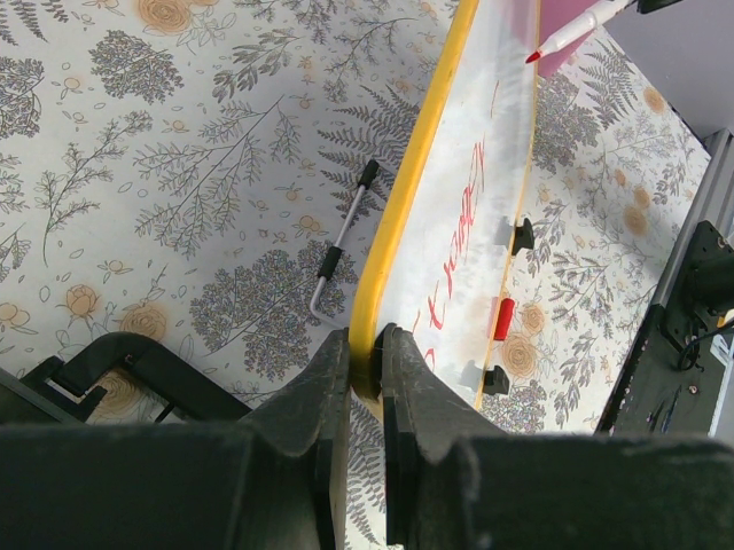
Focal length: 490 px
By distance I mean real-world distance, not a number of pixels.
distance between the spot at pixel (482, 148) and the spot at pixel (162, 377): 8.8 inches
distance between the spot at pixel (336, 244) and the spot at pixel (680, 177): 20.5 inches
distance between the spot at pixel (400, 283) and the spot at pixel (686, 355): 20.6 inches
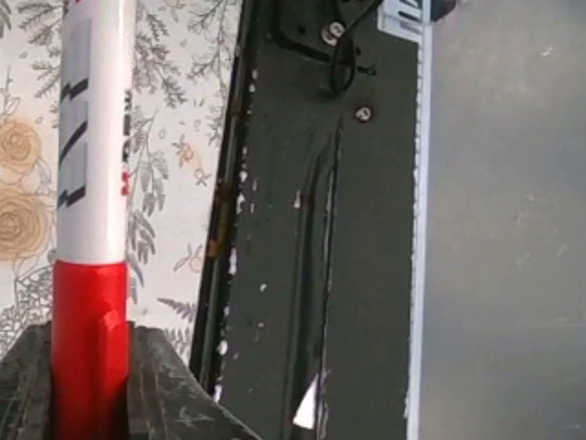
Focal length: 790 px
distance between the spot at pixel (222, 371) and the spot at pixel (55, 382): 12.4 inches
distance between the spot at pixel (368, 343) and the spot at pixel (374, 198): 3.5 inches
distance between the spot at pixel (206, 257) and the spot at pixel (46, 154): 4.2 inches
